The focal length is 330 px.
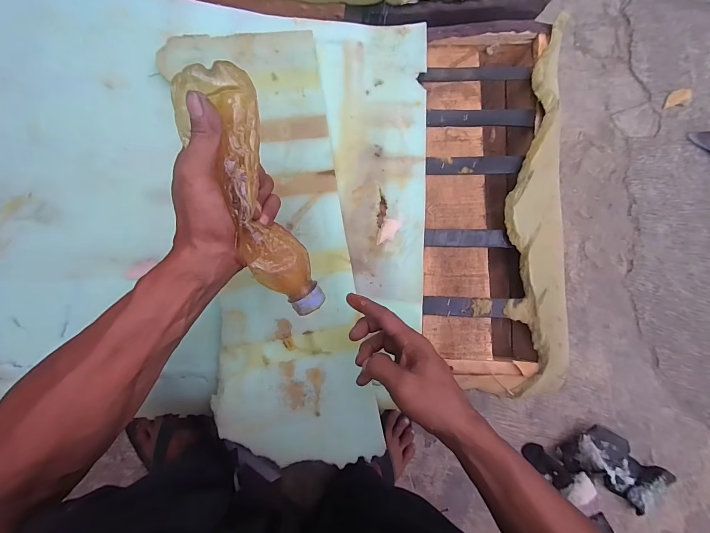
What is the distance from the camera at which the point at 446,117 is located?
526 mm

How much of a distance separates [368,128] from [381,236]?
0.169m

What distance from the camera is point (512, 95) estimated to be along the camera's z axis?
1.944 feet

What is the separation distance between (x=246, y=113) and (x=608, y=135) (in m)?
0.827

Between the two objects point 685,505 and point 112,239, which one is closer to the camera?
point 112,239

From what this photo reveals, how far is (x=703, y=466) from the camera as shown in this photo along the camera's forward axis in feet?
2.202

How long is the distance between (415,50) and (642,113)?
0.607 metres

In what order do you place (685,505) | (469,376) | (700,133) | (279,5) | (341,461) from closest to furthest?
(341,461) < (469,376) < (279,5) < (685,505) < (700,133)

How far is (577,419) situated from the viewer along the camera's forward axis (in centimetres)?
65.0

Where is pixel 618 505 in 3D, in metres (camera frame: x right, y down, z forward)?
(0.515, 0.467, 0.642)

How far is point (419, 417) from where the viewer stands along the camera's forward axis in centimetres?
29.4

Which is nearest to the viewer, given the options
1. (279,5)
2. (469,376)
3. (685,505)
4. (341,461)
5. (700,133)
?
(341,461)

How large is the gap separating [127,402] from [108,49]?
1.601ft

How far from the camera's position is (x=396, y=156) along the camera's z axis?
1.649 ft

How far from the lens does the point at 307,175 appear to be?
1.536ft

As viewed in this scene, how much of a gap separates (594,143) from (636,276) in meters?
0.304

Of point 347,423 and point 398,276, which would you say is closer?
point 347,423

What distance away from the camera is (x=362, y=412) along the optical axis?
42.5 centimetres

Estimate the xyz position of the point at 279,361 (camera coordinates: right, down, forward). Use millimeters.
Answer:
(-97, 123, 425)

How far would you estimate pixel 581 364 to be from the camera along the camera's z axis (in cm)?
66.2

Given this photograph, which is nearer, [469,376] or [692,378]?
[469,376]

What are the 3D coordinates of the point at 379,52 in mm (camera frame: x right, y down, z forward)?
(37, -333, 510)

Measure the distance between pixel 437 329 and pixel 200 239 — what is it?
13.78 inches
